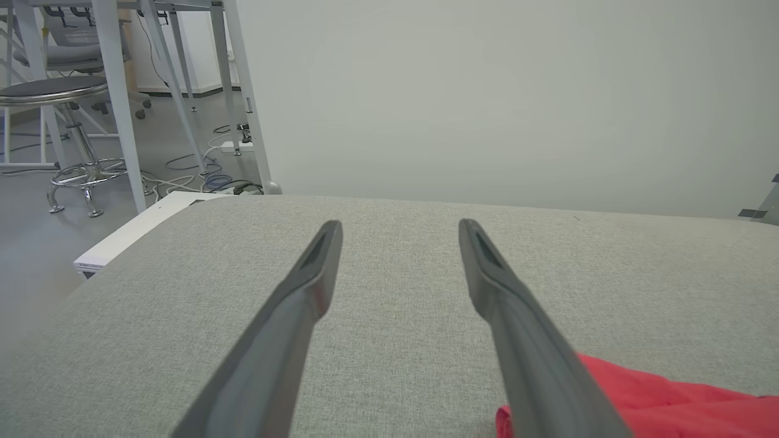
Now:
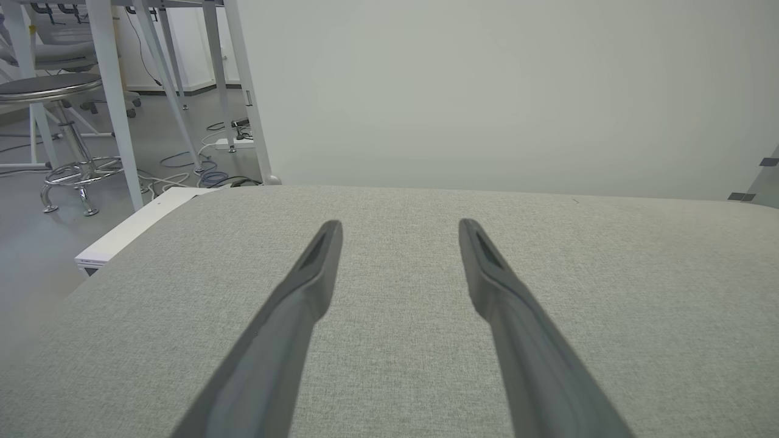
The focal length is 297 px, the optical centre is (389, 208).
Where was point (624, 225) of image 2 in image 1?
[625, 247]
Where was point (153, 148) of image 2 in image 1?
[159, 150]
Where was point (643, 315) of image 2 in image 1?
[640, 348]
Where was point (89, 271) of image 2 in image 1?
[87, 275]
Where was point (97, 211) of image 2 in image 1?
[102, 212]
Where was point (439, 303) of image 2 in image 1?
[424, 330]
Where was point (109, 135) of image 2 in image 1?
[116, 136]
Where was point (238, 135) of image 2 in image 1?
[244, 138]
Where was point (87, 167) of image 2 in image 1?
[93, 168]
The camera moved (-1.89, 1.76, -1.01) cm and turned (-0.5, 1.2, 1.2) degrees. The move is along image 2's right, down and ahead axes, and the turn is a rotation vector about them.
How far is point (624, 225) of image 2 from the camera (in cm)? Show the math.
Same point in image 1: (625, 247)
Lens distortion: small
Without the rotation = (625, 247) rotated by (0.5, -1.2, -1.2) degrees = (616, 239)
Parallax in y = 239 - 225 = 14 px
Pixels from centre = 239 - 208 = 31 px
Depth = (focal length * move down - pixels from centre * move ahead) / parallax = (297 * 1.76 - 31 * (-1.01)) / 14 = (522.72 - (-31.31)) / 14 = 554.03 / 14 = 39.6 cm
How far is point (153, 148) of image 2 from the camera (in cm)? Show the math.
Same point in image 1: (159, 150)
Lens distortion: small
Without the rotation = (159, 150) rotated by (0.5, -1.2, -1.2) degrees = (147, 151)
Parallax in x = 147 - 153 = -6 px, too small to triangulate
Depth ~ 167.1 cm
